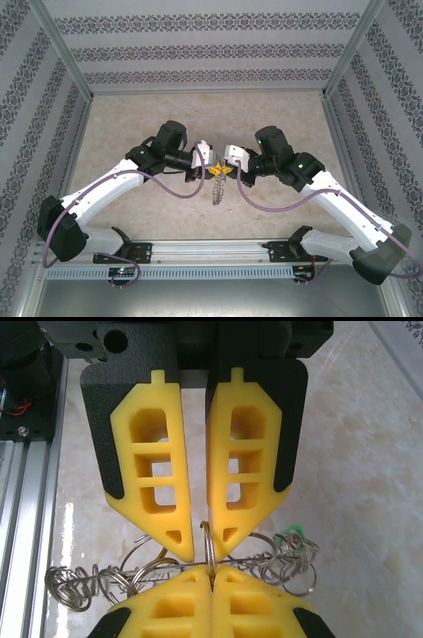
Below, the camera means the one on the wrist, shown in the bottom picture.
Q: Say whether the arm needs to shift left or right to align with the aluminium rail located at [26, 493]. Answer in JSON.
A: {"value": "left"}
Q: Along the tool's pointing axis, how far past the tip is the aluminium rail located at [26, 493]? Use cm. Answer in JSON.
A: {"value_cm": 23.2}
